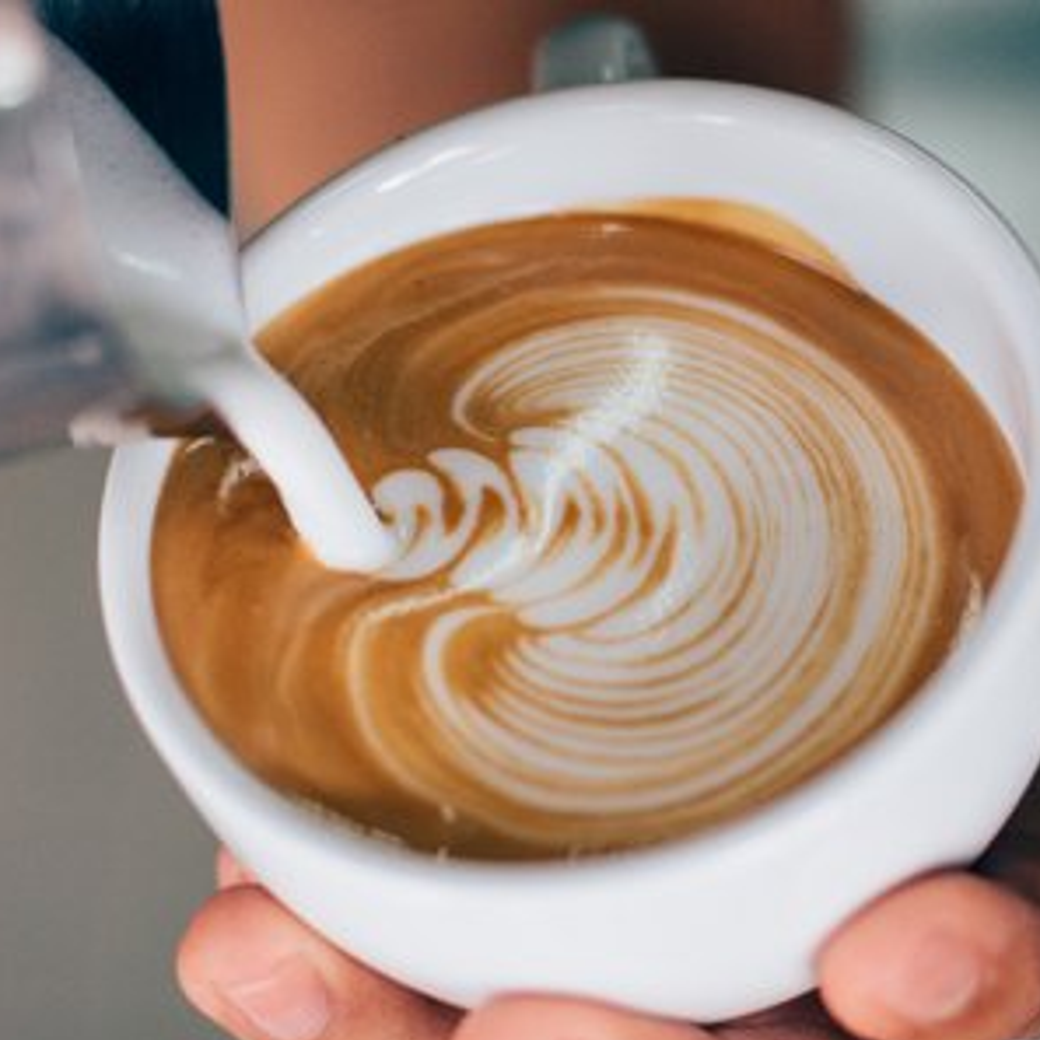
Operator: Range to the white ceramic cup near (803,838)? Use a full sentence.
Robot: The z-distance from the camera to the white ceramic cup near (803,838) is 31.0 cm.
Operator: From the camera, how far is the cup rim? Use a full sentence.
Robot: The cup rim has a depth from the camera of 31.1 cm.
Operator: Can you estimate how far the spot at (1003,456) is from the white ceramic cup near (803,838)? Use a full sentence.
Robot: A string stretched from the white ceramic cup near (803,838) to the spot at (1003,456) would measure 6.7 cm.
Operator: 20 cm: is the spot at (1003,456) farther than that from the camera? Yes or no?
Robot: yes
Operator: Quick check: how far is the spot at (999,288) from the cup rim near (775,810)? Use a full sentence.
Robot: The distance separating the spot at (999,288) and the cup rim near (775,810) is roughly 7.5 cm.
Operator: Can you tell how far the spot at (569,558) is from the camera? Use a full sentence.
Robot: The camera's distance to the spot at (569,558) comes out to 36.2 cm.
